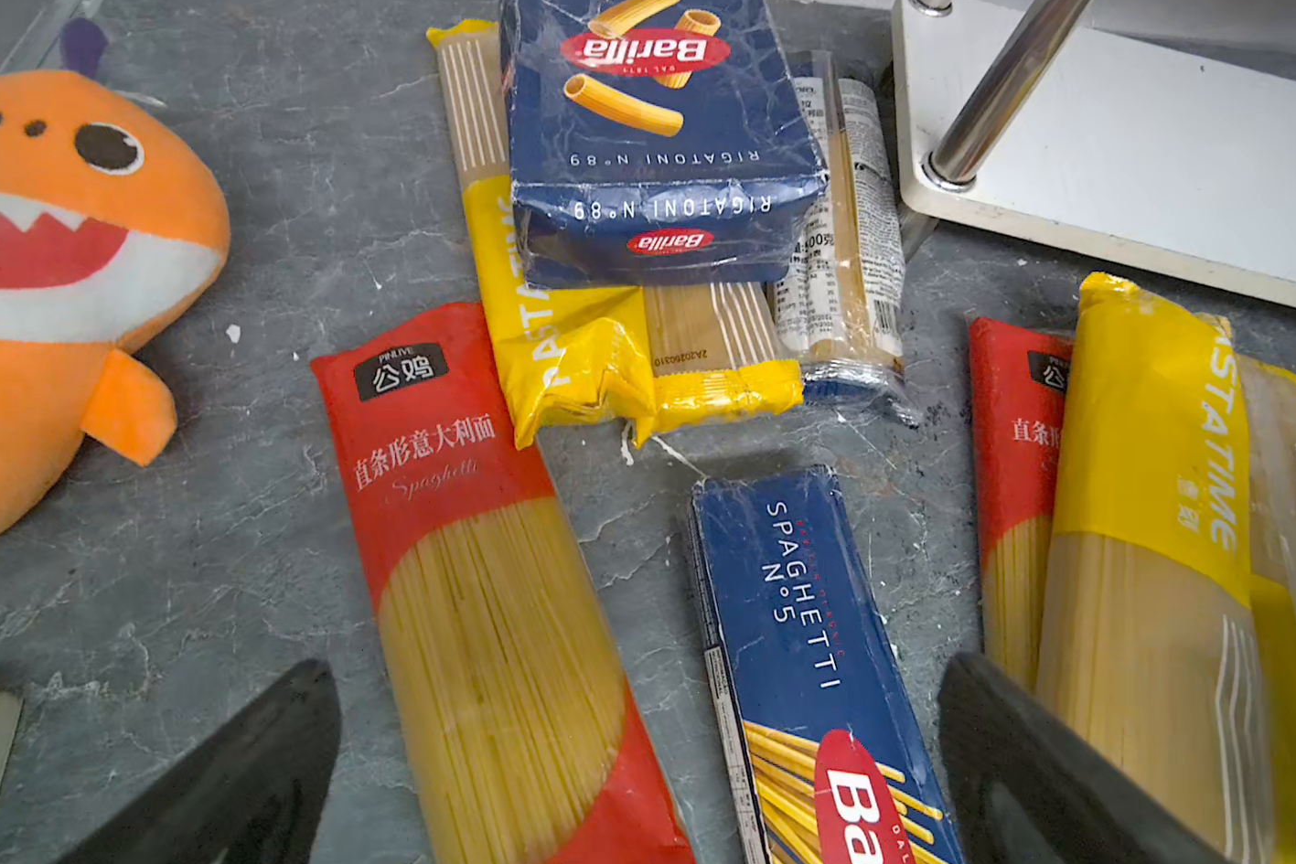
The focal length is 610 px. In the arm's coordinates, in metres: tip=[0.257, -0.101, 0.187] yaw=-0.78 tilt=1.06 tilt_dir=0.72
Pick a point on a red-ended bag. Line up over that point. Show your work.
Red-ended bag: at (540, 782)
Where the gripper would land: (586, 751)
Error right in the image ≈ -0.015 m
Error up in the image ≈ -0.008 m
Image right, in the arm's axes = (cos(yaw), sin(yaw)) = (cos(-0.78), sin(-0.78)) = (0.711, -0.703)
Image up, in the arm's axes = (-sin(yaw), cos(yaw)) = (0.703, 0.711)
Move = error right · image right + error up · image up = -0.015 · (0.711, -0.703) + (-0.008) · (0.703, 0.711) = (-0.016, 0.005) m
Goal = tip + move = (0.257, -0.101) + (-0.016, 0.005) = (0.241, -0.096) m
Distance to move = √((-0.016)² + 0.005²) = 0.017 m
Already lined up (within 0.02 m)? 0.017 < 0.02, so yes
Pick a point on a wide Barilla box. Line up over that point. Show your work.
Wide Barilla box: at (669, 157)
Where the gripper would land: (586, 751)
Error right in the image ≈ 0.025 m
Error up in the image ≈ 0.213 m
Image right, in the arm's axes = (cos(yaw), sin(yaw)) = (cos(-0.78), sin(-0.78)) = (0.711, -0.703)
Image up, in the arm's axes = (-sin(yaw), cos(yaw)) = (0.703, 0.711)
Move = error right · image right + error up · image up = 0.025 · (0.711, -0.703) + 0.213 · (0.703, 0.711) = (0.168, 0.134) m
Goal = tip + move = (0.257, -0.101) + (0.168, 0.134) = (0.425, 0.033) m
Distance to move = √(0.168² + 0.134²) = 0.215 m
Already lined up (within 0.02 m)? 0.215 ≥ 0.02, so no
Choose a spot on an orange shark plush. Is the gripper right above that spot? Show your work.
Orange shark plush: at (34, 214)
Where the gripper would land: (586, 751)
Error right in the image ≈ -0.217 m
Error up in the image ≈ 0.160 m
Image right, in the arm's axes = (cos(yaw), sin(yaw)) = (cos(-0.78), sin(-0.78)) = (0.711, -0.703)
Image up, in the arm's axes = (-sin(yaw), cos(yaw)) = (0.703, 0.711)
Move = error right · image right + error up · image up = -0.217 · (0.711, -0.703) + 0.160 · (0.703, 0.711) = (-0.042, 0.266) m
Goal = tip + move = (0.257, -0.101) + (-0.042, 0.266) = (0.215, 0.165) m
Distance to move = √((-0.042)² + 0.266²) = 0.269 m
Lined up (within 0.02 m)? 0.269 ≥ 0.02, so no
